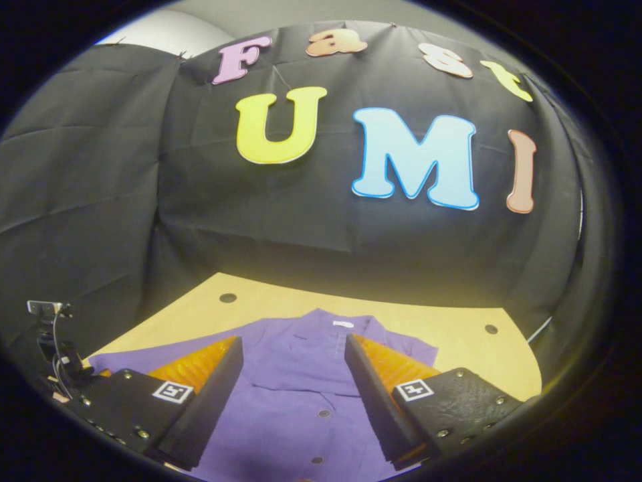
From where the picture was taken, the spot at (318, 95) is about 50.3 cm away.
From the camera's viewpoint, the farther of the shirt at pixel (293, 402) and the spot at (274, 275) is the spot at (274, 275).
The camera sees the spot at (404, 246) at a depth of 56.7 cm.
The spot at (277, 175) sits 59.1 cm from the camera.
